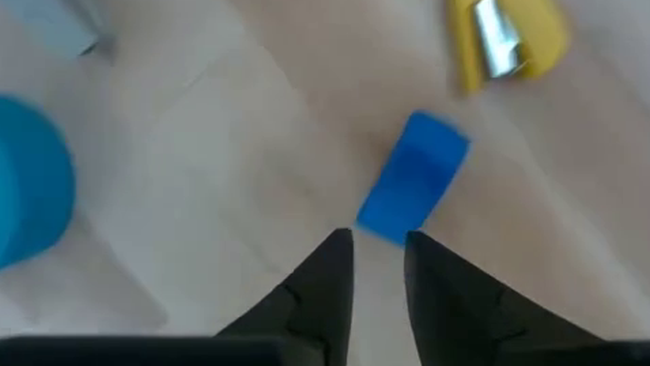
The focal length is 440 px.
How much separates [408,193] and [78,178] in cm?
11.6

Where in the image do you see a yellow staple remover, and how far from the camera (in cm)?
(505, 25), 11.7 cm

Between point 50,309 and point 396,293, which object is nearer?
point 396,293

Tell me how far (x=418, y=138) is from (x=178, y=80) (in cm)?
8.1

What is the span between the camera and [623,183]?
13.2 centimetres

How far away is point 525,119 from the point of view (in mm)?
134

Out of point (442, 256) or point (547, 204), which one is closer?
point (442, 256)

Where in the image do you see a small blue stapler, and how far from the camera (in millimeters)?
(412,176), 125 millimeters

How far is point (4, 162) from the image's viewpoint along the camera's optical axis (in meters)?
0.14

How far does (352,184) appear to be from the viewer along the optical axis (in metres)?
0.14

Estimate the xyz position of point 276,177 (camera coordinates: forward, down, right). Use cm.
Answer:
(14.8, -0.2, -1.6)

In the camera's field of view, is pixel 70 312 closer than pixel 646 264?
No

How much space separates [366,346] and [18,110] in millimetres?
141

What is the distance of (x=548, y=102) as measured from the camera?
5.19 inches

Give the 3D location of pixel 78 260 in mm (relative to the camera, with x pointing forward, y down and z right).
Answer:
(165, 28, -90)

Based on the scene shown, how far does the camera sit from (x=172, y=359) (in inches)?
1.44

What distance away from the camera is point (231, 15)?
14.2cm

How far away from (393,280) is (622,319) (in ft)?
0.24

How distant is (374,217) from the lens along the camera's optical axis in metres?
0.13
